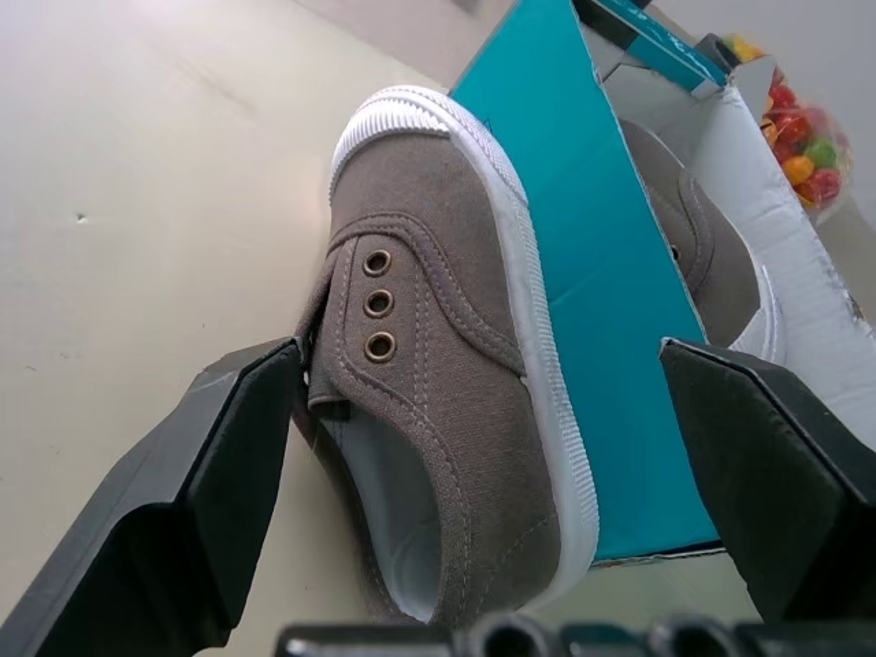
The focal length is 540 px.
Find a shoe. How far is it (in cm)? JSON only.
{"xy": [440, 424], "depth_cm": 11.1}
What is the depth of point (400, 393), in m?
0.11
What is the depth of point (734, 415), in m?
0.08
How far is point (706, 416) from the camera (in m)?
0.09
